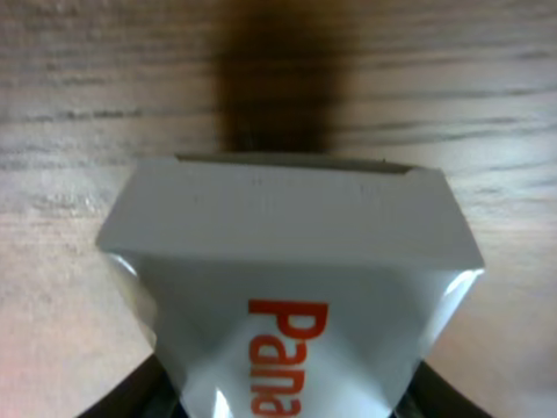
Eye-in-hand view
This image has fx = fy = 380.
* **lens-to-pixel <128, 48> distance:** 73 mm
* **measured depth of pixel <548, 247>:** 110 mm
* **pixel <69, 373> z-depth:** 170 mm
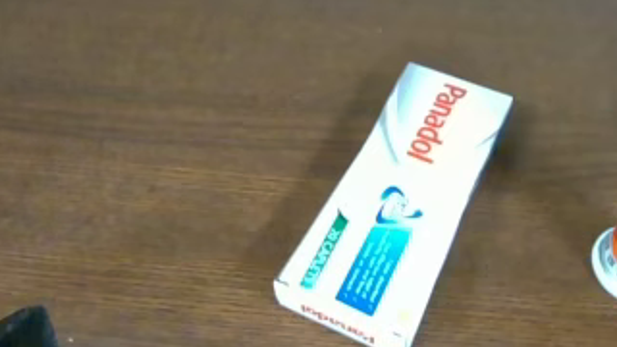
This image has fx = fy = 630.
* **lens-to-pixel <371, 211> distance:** 233 mm
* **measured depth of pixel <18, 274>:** 259 mm
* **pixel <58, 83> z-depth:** 321 mm
